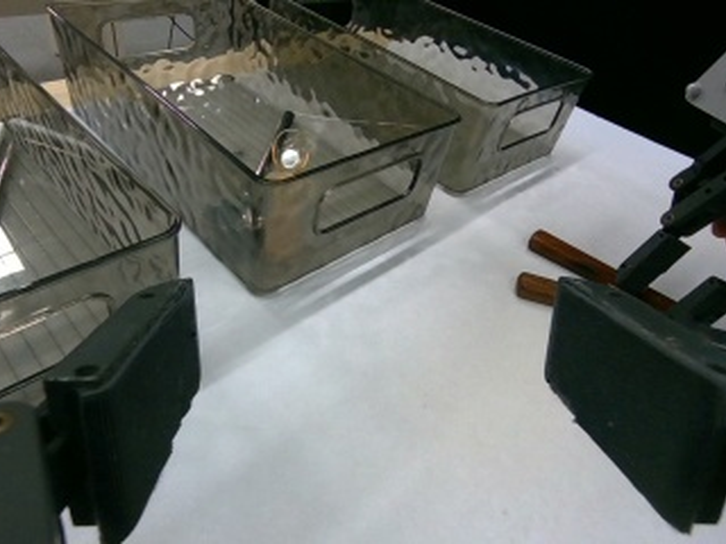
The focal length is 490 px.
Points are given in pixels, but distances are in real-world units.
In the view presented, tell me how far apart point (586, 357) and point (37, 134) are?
1.058 ft

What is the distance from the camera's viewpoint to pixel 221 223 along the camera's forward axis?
266 mm

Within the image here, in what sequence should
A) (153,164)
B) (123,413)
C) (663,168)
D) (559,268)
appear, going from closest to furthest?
(123,413), (153,164), (559,268), (663,168)

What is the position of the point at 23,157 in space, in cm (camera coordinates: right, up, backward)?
(-22.9, 7.8, -31.8)

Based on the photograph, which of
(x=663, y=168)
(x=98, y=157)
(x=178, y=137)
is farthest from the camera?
(x=663, y=168)

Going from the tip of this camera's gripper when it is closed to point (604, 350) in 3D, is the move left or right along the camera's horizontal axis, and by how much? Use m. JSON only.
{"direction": "right", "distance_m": 0.038}

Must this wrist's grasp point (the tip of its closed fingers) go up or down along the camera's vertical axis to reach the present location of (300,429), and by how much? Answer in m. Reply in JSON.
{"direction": "down", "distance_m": 0.063}

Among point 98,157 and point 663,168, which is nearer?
point 98,157

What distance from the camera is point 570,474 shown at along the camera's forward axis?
0.230 m

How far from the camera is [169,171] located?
29.0 cm

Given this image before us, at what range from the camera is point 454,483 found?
0.216 metres

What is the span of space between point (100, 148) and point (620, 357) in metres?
0.223

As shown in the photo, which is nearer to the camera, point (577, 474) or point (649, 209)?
point (577, 474)

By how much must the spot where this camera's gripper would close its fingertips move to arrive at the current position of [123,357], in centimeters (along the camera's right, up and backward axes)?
(-3.7, -0.4, 4.6)

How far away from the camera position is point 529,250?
0.351 meters

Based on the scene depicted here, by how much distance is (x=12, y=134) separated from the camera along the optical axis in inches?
13.03

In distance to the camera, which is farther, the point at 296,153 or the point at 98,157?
the point at 296,153

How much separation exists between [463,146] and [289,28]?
0.550 ft

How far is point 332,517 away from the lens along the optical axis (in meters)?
0.195

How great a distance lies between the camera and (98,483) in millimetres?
64

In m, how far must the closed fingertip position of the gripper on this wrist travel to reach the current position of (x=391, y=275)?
0.193

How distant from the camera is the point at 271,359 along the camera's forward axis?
244 mm

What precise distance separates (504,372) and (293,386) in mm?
113

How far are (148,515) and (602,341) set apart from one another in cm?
17.6

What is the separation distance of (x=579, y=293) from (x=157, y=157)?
0.272 meters

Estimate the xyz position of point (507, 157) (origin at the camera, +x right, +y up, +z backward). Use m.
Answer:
(0.115, 0.092, -0.401)

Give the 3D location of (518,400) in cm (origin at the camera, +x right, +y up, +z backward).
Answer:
(7.9, -6.5, -25.5)
